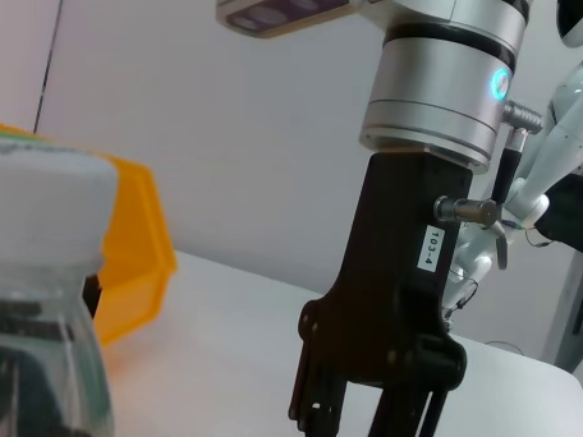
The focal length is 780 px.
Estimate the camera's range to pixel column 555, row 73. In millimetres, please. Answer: ~2402 millimetres.
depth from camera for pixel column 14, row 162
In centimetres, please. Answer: ~12.8 centimetres.
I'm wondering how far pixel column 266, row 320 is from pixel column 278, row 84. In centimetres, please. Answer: ~27.3 centimetres.
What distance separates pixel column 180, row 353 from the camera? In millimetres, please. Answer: ~538 millimetres.
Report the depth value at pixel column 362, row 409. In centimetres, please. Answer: ~52.1 centimetres.
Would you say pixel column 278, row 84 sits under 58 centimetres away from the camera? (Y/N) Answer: N.
